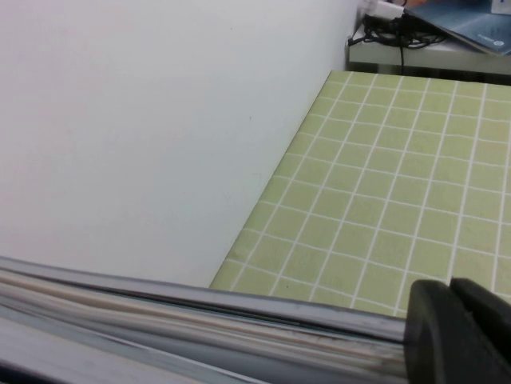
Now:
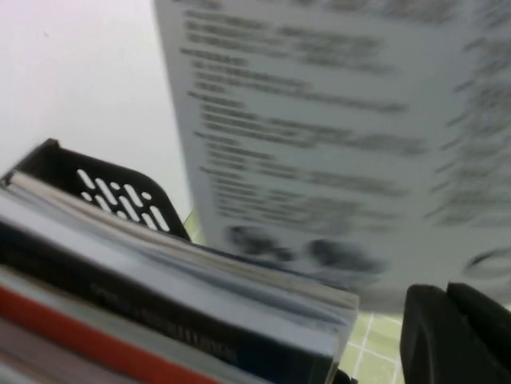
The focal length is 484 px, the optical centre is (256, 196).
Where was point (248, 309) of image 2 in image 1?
out of view
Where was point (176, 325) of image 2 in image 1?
out of view
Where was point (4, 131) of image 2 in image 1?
out of view
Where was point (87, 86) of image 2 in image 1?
out of view
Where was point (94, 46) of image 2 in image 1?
out of view
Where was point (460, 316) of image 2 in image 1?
on the gripper
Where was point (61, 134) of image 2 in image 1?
out of view
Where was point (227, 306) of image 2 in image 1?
out of view
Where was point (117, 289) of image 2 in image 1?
out of view
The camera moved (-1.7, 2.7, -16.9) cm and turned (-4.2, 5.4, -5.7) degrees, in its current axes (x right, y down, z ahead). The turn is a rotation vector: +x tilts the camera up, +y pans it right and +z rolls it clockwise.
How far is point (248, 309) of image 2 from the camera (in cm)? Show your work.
Match in image 1: out of view, so can't triangulate
Depth by eye ≈ 24.3 cm
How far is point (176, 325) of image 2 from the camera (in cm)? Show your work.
Match in image 1: out of view, so can't triangulate
Depth by eye ≈ 25.5 cm
